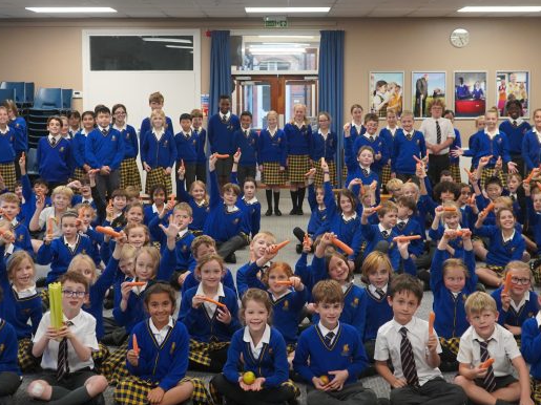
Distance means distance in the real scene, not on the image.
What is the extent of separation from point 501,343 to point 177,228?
305 centimetres

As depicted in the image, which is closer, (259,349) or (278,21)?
(259,349)

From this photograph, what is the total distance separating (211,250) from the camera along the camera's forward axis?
514cm

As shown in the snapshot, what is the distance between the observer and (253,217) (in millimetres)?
7871

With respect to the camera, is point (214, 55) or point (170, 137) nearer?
point (170, 137)

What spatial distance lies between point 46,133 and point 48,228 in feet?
18.9

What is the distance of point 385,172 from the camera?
9.40 m

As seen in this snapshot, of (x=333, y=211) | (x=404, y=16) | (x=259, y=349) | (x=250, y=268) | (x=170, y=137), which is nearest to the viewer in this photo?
(x=259, y=349)

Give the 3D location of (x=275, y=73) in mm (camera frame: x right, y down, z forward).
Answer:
(89, -2162, 12655)

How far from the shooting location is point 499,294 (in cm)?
478

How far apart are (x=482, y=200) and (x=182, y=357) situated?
466cm

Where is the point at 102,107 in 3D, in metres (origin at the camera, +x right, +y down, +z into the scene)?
(-2.04, -1.15, 9.19)

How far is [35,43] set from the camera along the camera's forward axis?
1242 centimetres

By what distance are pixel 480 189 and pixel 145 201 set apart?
3708 mm

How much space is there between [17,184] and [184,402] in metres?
6.20

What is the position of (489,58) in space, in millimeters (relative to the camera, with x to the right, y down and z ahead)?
(3556, -2350, 12218)

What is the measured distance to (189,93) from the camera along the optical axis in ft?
41.2

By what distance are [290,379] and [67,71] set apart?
9.36 meters

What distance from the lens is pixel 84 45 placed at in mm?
12379

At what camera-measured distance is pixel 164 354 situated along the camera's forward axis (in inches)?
165

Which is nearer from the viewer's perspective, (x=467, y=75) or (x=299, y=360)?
(x=299, y=360)

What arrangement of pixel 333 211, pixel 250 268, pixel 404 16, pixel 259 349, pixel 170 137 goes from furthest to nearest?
pixel 404 16, pixel 170 137, pixel 333 211, pixel 250 268, pixel 259 349

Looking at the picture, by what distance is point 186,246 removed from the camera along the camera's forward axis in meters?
6.63
